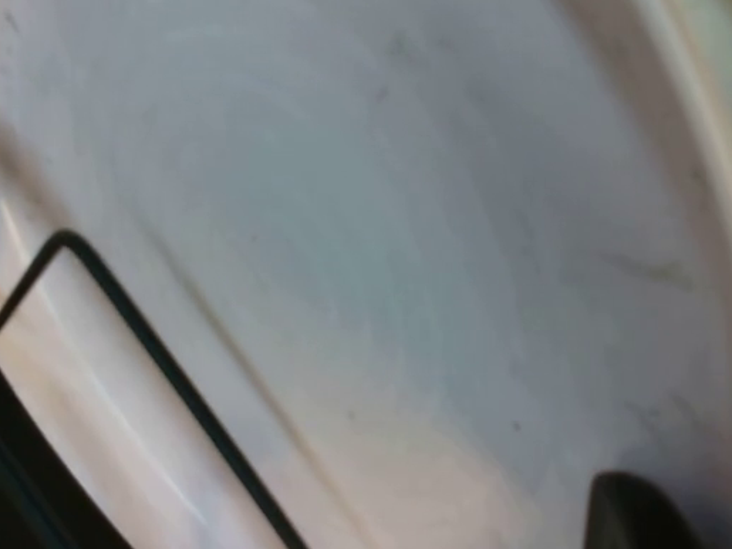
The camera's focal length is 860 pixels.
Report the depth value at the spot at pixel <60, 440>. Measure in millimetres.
228
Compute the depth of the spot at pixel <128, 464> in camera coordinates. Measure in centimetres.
23.1
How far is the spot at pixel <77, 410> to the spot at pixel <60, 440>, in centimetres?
0.9
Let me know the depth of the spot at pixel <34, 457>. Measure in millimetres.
223
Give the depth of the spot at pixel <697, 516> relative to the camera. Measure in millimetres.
111
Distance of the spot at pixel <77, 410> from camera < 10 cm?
no
